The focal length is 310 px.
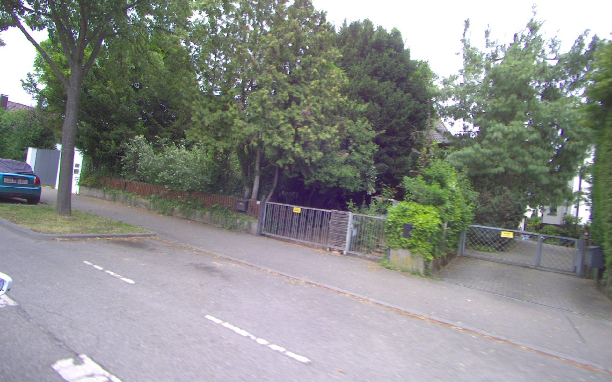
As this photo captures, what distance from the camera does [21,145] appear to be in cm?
1880

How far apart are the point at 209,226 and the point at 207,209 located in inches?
27.8

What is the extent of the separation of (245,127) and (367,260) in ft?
16.0

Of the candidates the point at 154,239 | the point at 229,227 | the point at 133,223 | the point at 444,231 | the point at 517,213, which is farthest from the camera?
the point at 517,213

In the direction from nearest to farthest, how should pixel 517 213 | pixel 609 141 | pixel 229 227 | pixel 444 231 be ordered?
1. pixel 609 141
2. pixel 444 231
3. pixel 229 227
4. pixel 517 213

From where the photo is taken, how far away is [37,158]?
1906 cm

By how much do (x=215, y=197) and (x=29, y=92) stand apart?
865 centimetres

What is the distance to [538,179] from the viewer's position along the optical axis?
13597 mm

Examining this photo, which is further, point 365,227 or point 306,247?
point 365,227

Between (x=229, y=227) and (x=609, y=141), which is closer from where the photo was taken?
(x=609, y=141)

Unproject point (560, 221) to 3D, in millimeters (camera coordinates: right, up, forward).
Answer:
(20321, -1687, 25248)

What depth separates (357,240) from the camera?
9.94 metres

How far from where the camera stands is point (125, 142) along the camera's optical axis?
14214 millimetres

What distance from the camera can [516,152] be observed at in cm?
1337

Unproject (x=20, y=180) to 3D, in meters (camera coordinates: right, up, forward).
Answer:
(-9.80, 0.61, 10.76)

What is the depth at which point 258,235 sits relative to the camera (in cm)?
1020

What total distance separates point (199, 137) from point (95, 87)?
7880 millimetres

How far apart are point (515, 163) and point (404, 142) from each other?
4802 mm

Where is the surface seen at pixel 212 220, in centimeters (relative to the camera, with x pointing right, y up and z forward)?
(-338, -72, 1123)

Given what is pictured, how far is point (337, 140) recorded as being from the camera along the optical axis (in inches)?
362

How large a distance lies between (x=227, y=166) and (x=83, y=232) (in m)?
5.41

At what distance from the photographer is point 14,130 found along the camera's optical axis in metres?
19.2
